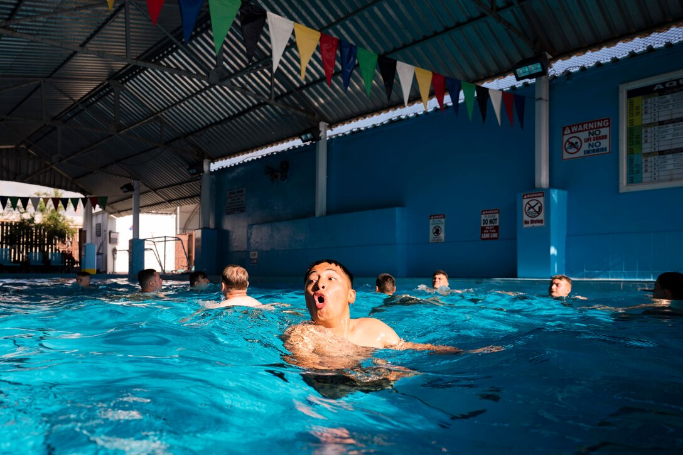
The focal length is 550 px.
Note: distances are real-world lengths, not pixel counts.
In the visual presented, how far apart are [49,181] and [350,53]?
22996 millimetres

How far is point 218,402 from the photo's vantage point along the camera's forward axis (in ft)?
7.43

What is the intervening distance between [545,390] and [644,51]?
328 inches

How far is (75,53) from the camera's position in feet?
45.2

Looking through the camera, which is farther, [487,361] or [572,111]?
[572,111]

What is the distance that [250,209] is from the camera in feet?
59.8

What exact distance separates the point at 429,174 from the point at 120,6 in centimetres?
739

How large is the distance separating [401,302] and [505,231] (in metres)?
4.98

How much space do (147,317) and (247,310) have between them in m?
1.04

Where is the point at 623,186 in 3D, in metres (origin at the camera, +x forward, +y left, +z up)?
(9.25, -4.73, 0.70)

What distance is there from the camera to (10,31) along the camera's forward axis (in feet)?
30.3

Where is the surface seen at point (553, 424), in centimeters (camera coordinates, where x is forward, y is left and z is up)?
(210, -81, -75)

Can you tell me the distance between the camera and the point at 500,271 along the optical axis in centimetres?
1104

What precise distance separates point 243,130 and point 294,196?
8.76ft

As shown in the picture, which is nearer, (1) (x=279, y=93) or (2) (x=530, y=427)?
(2) (x=530, y=427)

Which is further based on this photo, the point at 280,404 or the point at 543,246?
the point at 543,246

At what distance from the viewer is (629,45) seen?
9.20 m

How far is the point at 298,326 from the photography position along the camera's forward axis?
3.24m

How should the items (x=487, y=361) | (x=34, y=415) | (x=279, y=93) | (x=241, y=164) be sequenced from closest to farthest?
(x=34, y=415)
(x=487, y=361)
(x=279, y=93)
(x=241, y=164)

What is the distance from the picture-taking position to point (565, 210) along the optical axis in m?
9.98

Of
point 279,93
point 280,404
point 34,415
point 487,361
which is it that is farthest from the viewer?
point 279,93

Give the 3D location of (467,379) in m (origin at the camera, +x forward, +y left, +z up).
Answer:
(2.86, -0.65, -0.79)

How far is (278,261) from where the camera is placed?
16.4 meters
